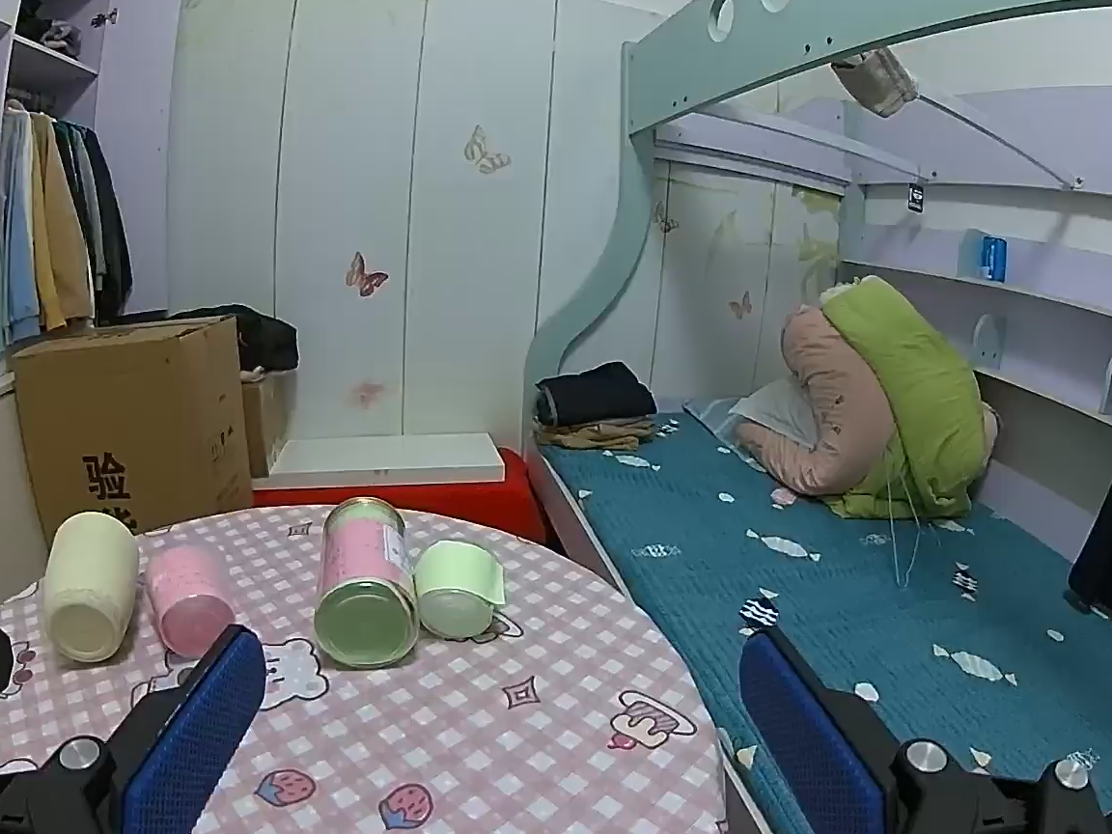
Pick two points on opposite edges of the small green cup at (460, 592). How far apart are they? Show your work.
Actual size ~ 7.0 cm
Opposite edges: (456, 540), (464, 639)
Apparent size = sqrt((464 - 456)**2 + (639 - 540)**2) = 99 px
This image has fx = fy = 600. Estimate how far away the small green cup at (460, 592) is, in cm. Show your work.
Depth = focal length * actual size / apparent size = 600 * 7.0 / 99 = 42.4 cm
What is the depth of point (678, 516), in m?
1.256
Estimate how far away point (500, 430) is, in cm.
190.0
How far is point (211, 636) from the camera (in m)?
0.366
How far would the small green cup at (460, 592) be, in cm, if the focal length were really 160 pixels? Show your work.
Depth = focal length * actual size / apparent size = 160 * 7.0 / 99 = 11.3 cm
